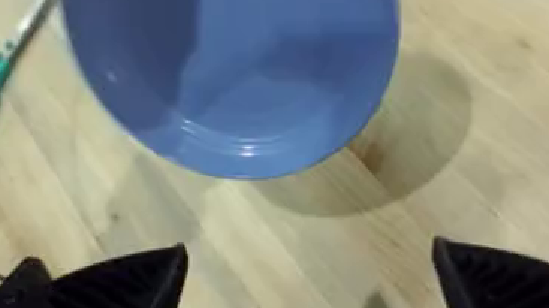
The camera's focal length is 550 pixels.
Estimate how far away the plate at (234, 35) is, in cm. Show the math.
Physical size ≈ 17.1 cm
Edge pixels: (78, 61), (394, 61)
Apparent size = 394 − 78 = 316 px
Distance = focal length × physical size ÷ apparent size = 550 × 17.1 ÷ 316 = 29.8 cm
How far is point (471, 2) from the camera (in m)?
0.430
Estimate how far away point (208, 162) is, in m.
0.323
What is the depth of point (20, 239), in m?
0.561
